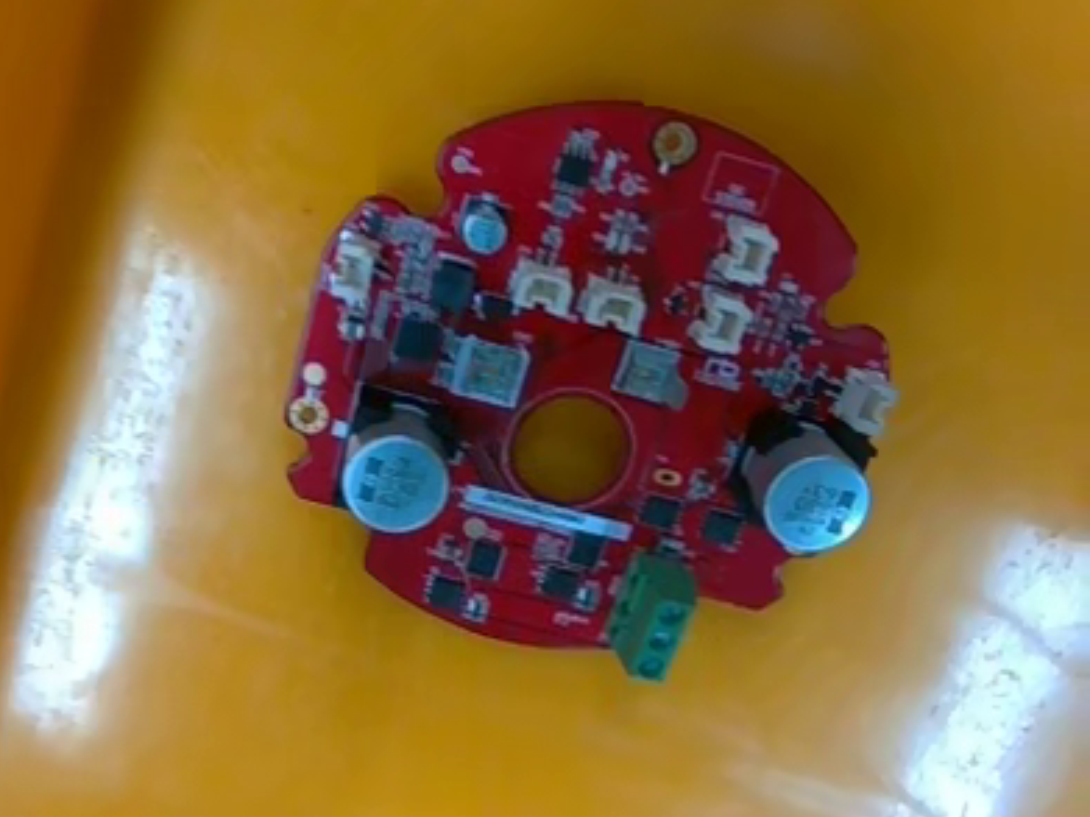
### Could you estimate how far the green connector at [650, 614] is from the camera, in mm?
172mm.

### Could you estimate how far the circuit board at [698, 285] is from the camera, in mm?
165mm.

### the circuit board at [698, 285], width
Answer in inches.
3.5in.

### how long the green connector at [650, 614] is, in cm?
2.0cm.

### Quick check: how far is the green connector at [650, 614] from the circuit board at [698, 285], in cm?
5.2cm.

